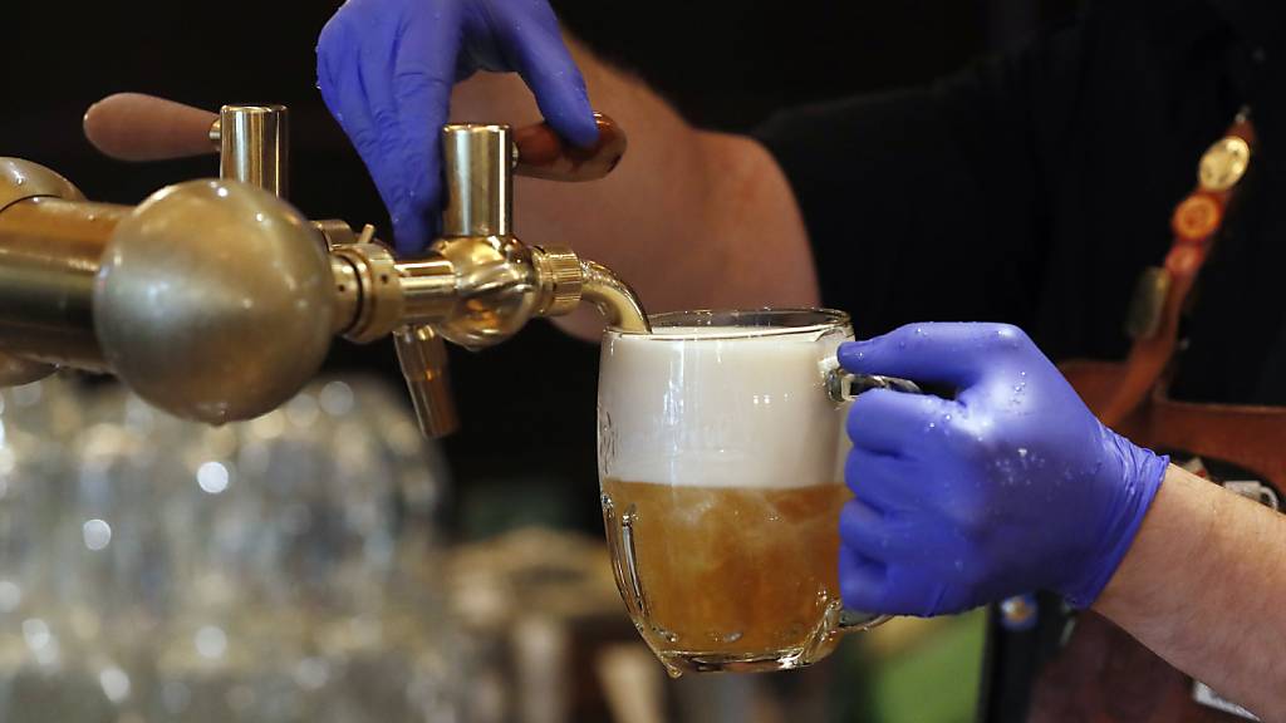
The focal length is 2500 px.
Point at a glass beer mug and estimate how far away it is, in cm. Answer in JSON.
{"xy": [730, 483], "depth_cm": 95.2}
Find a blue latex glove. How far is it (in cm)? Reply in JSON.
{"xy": [980, 476], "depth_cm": 90.0}
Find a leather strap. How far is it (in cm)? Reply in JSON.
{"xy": [1182, 273], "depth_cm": 129.2}
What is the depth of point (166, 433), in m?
1.727
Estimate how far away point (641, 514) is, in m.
0.974
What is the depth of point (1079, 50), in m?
1.451
